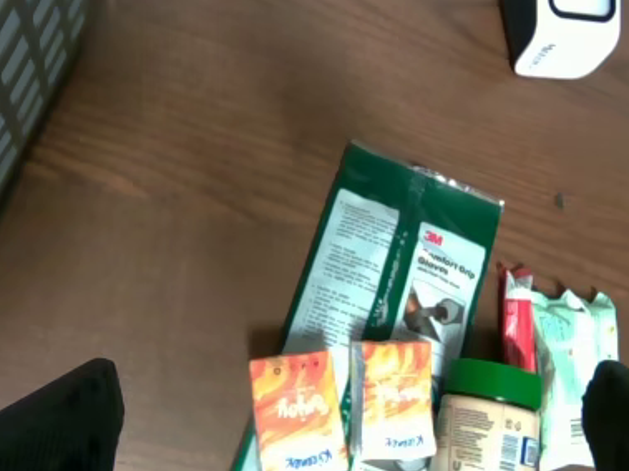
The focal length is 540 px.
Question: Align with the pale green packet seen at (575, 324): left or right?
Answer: Right, no doubt.

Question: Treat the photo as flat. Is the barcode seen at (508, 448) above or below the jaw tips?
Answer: The barcode seen at (508, 448) appears below the jaw tips in the photo.

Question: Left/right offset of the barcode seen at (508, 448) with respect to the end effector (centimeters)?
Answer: Estimate: 9.9 cm to the right.

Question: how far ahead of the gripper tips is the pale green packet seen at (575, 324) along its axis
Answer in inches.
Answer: 10.4 in or so.

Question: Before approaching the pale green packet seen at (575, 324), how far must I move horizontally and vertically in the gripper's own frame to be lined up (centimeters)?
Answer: It's 17.5 cm to the right and 19.9 cm down.

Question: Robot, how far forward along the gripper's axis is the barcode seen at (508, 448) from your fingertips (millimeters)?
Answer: Looks like 161 mm.

